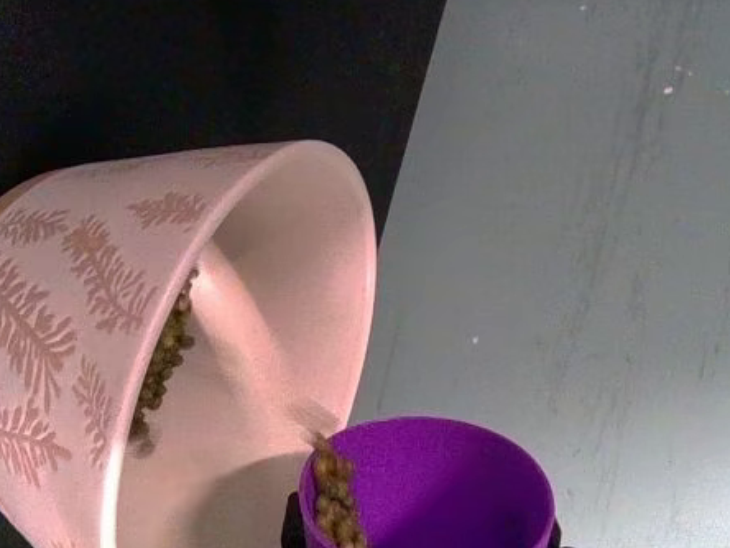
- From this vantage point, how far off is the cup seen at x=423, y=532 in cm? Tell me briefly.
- From the viewpoint of this photo, the cup seen at x=423, y=532 is 16.6 cm away.
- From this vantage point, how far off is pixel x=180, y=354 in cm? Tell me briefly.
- From the viewpoint of this photo, pixel x=180, y=354 is 23.4 cm away.
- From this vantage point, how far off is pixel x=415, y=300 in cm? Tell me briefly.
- From the viewpoint of this photo, pixel x=415, y=300 is 75.9 cm away.
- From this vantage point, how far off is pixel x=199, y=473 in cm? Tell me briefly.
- From the viewpoint of this photo, pixel x=199, y=473 is 21.9 cm away.
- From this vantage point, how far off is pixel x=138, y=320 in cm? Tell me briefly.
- From the viewpoint of this photo, pixel x=138, y=320 is 12.2 cm away.
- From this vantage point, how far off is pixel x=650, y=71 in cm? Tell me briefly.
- From the viewpoint of this photo, pixel x=650, y=71 is 72.1 cm away.
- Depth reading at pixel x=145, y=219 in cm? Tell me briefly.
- From where the picture was taken, pixel x=145, y=219 is about 13.7 cm away.
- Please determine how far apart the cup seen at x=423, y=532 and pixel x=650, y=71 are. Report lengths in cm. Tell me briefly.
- The estimated distance from pixel x=650, y=71 to the cup seen at x=423, y=532 is 69.8 cm.
